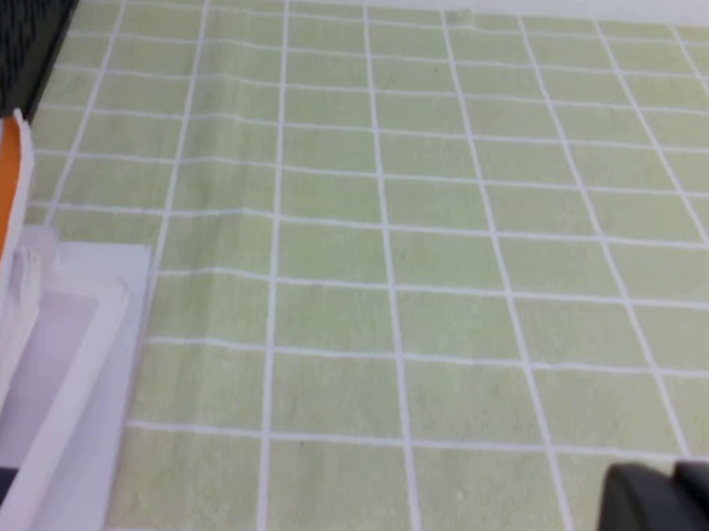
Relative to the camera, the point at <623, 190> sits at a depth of 18.1 inches.
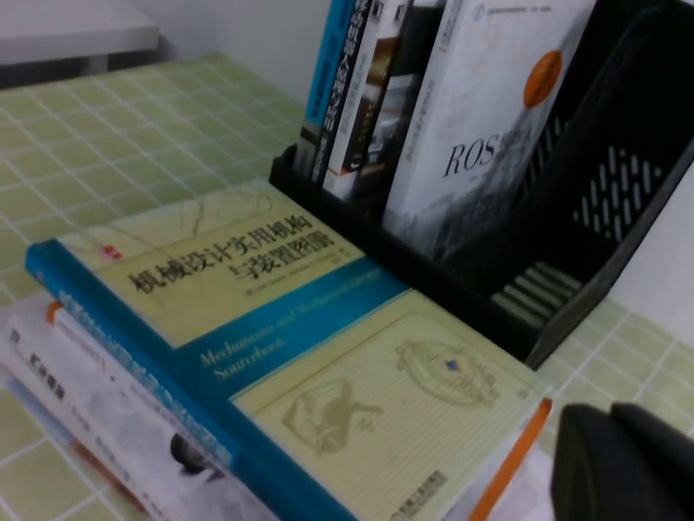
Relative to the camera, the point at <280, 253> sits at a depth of 16.7 inches.
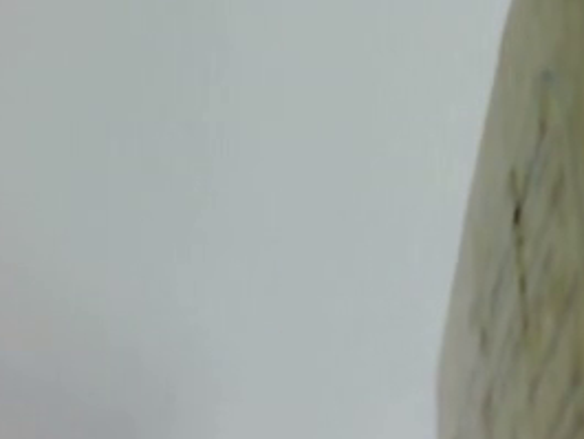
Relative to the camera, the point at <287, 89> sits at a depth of 13.2 inches.
